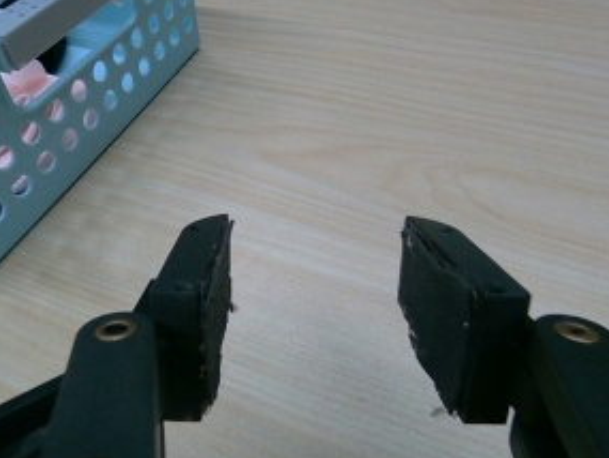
Input: the depth at pixel x=18, y=347? Reply in plain English.
Output: Close to 16.2cm.
Input: From where this photo was taken, how far away is pixel x=334, y=170? Reply in plain English.
Output: That's 21.7cm.
Input: What's the camera's distance to pixel x=69, y=219? Reply in plain English.
Output: The camera is 19.9cm from pixel x=69, y=219.
Input: farther from camera: pixel x=490, y=360 than pixel x=357, y=356?
Output: No
Input: What is the direct line distance between pixel x=334, y=170 and pixel x=69, y=219? Reply in plain English.
Output: Just about 12.1cm.
Input: Need depth of pixel x=310, y=232 from the camera. Reply in plain English.
Output: That's 19.4cm.
Input: Can you measure pixel x=490, y=360 to pixel x=101, y=191? Reply in plain English.
Output: Roughly 18.6cm in a straight line.
Input: Tell me how far into the scene pixel x=101, y=191 sits, measured from the camera. Reply in plain English.
Output: Depth: 20.9cm.
